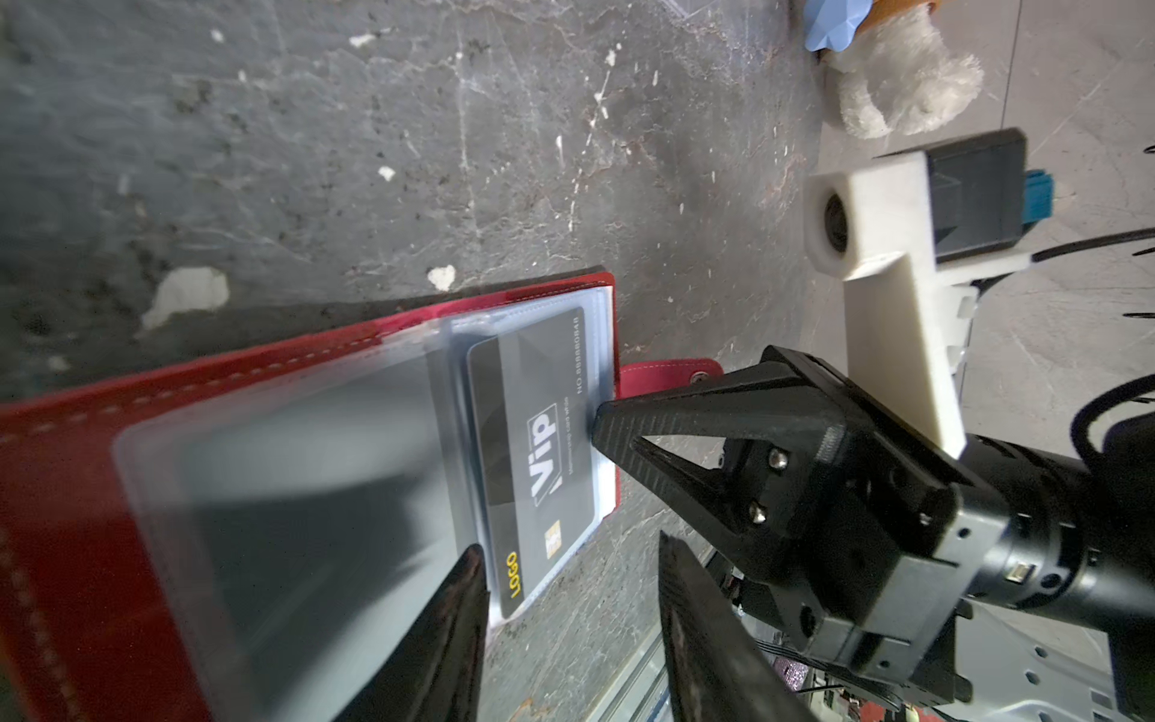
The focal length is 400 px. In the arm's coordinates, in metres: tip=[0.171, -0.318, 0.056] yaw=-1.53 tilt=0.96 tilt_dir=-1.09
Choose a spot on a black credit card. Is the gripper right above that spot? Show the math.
Black credit card: pixel (527, 367)
Spot straight below the gripper: (471, 521)
Gap right in the image ≈ 0.020 m
Gap up in the image ≈ 0.039 m
Image right, in the arm's axes = (cos(yaw), sin(yaw)) = (cos(-1.53), sin(-1.53)) = (0.041, -0.999)
Image up, in the arm's axes = (-sin(yaw), cos(yaw)) = (0.999, 0.041)
Move = gap right · image right + gap up · image up = 0.020 · (0.041, -0.999) + 0.039 · (0.999, 0.041) = (0.040, -0.018) m
Target = tip + move = (0.171, -0.318) + (0.040, -0.018) = (0.211, -0.336) m
Distance to move = √(0.040² + (-0.018)²) = 0.044 m
Lined up (within 0.02 m)? 0.044 ≥ 0.02, so no
